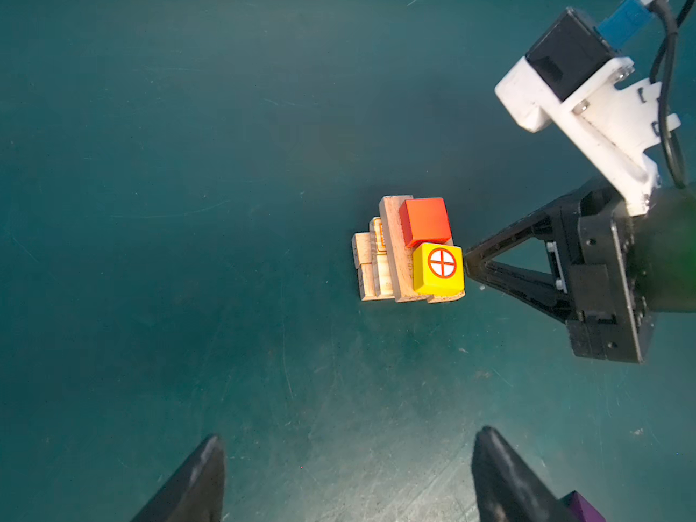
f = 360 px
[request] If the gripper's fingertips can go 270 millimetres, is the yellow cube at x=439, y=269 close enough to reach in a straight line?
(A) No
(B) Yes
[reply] B
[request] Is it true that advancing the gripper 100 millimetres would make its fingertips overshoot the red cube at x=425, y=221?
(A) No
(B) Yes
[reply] A
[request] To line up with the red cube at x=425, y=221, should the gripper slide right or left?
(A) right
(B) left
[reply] A
